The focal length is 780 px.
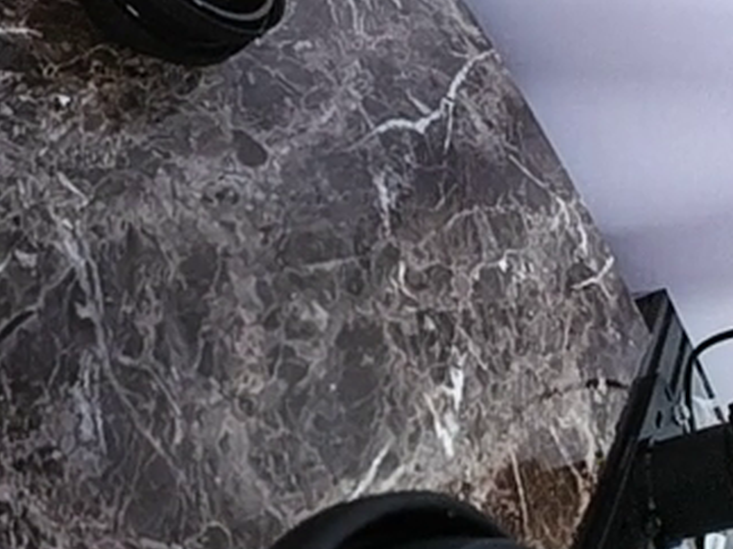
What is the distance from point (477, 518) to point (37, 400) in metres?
0.125

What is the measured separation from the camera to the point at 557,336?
430 millimetres

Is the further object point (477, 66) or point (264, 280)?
point (477, 66)

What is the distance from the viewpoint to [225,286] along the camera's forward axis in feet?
0.847

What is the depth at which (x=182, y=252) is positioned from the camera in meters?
0.250

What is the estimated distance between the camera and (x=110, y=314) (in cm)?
21.9

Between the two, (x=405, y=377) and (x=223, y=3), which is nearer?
(x=223, y=3)

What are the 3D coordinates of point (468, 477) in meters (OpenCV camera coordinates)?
(0.044, 0.086, 0.322)

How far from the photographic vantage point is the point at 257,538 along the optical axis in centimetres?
22.9

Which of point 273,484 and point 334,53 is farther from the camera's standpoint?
point 334,53

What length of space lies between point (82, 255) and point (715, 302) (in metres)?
0.538

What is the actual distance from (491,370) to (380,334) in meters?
0.078

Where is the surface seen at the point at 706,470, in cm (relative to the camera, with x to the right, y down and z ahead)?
(19.2, 10.6, 39.9)

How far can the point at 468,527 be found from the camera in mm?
124

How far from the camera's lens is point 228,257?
0.867 ft

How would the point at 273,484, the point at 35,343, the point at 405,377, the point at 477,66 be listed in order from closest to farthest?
the point at 35,343
the point at 273,484
the point at 405,377
the point at 477,66

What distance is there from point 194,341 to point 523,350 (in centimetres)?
20.7

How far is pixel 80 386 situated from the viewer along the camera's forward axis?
0.204 m

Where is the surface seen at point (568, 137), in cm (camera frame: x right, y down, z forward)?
(16.1, -10.9, 59.9)

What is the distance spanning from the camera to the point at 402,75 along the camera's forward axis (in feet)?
1.336

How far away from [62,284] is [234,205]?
0.081 metres

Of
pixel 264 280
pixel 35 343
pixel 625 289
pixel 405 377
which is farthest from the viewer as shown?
pixel 625 289

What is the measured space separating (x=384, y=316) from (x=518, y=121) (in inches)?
9.49
